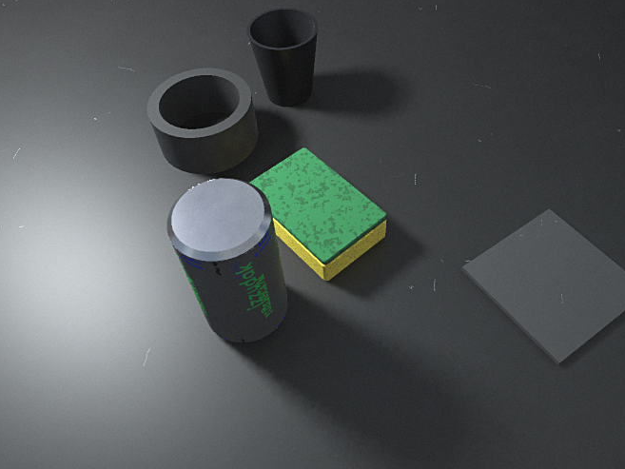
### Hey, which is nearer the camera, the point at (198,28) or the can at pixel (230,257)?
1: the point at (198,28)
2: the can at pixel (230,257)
2

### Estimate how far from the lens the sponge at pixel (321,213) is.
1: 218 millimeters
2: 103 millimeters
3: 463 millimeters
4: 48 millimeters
3

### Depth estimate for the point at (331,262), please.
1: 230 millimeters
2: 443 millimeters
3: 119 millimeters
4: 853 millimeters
2

